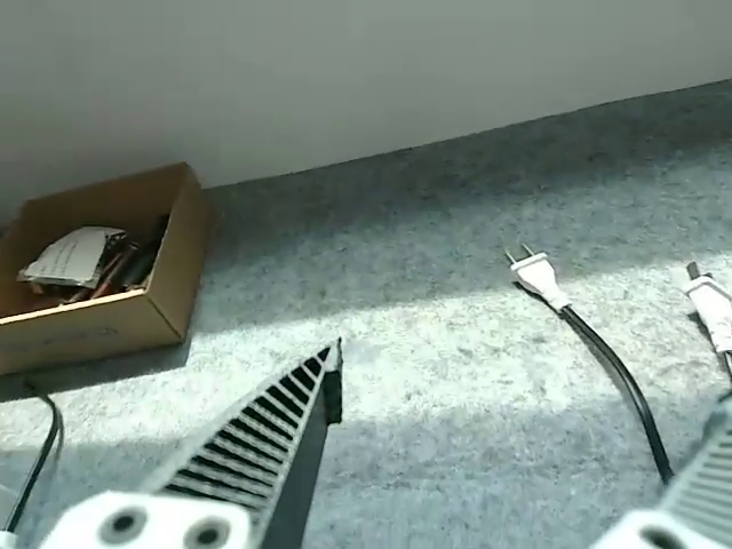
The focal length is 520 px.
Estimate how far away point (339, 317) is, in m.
0.327
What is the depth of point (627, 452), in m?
0.232
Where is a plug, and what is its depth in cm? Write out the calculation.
Location: (532, 271)
Edges: (522, 286), (554, 268)
Span in pixels = sqrt((554 - 522)^2 + (286 - 268)^2) = 37 px
Physical span: about 2.1 cm
Distance = focal length * physical span / span in pixels = 520 * 2.1 / 37 = 29.5 cm
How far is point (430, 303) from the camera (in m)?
0.318
